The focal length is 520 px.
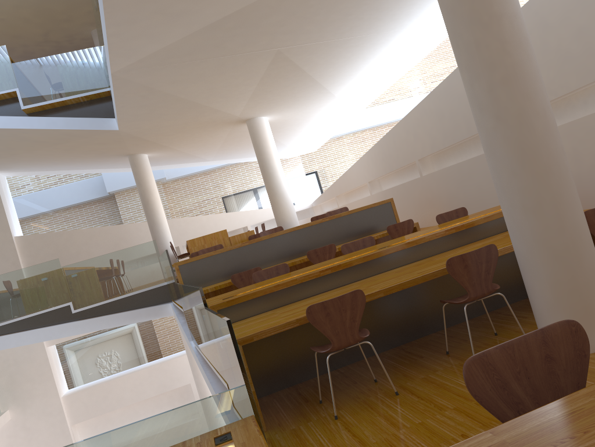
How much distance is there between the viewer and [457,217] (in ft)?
18.6

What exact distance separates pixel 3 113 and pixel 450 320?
8.39m

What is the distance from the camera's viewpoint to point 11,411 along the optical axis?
12.3 metres

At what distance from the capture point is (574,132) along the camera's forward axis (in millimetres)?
4889

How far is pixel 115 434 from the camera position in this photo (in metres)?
2.79

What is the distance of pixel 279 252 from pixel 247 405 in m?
4.14

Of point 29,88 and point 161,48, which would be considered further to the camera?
point 29,88

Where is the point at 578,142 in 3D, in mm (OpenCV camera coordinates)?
(2660, -767, 4878)

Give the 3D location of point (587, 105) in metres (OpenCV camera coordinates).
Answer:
(2.77, -1.13, 4.93)

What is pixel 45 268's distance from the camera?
8680 millimetres

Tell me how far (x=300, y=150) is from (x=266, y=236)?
7.71m

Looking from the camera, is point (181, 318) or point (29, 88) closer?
point (181, 318)

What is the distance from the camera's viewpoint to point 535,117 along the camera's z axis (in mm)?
2921

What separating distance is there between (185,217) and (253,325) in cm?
1042

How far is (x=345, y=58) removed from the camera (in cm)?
738

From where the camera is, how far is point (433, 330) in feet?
14.1

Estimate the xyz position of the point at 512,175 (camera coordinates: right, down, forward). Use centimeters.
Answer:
(125, -28, 299)

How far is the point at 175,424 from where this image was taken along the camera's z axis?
9.29ft

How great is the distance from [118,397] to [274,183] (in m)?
7.22

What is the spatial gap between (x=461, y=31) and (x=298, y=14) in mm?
2945

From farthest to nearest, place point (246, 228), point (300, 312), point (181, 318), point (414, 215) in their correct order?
point (246, 228)
point (414, 215)
point (181, 318)
point (300, 312)

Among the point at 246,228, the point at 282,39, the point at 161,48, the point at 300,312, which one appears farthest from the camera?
the point at 246,228

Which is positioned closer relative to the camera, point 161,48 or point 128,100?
point 161,48
